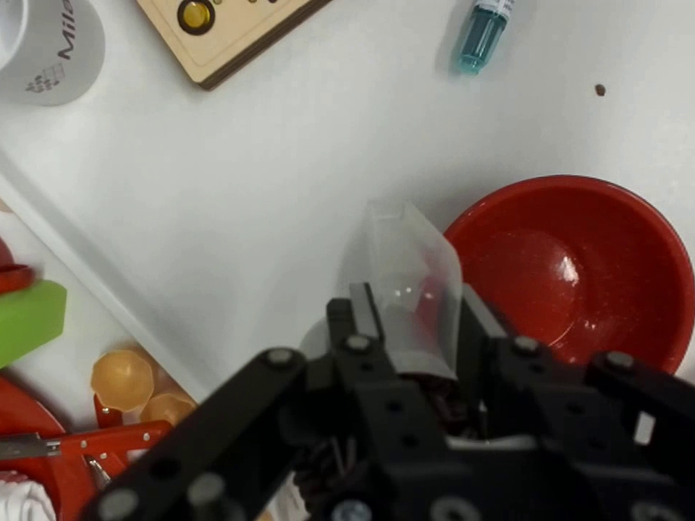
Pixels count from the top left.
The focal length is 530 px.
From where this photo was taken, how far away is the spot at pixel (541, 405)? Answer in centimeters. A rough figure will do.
Estimated at 10 cm.
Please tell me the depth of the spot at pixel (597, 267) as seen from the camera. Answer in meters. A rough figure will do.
Roughly 0.36 m from the viewpoint.
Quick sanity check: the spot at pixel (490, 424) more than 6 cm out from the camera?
Yes
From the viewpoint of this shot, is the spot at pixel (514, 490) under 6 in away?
Yes
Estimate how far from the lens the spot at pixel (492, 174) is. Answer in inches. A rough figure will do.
14 in from the camera.
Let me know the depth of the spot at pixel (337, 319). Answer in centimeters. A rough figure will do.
I'd say 15 cm.
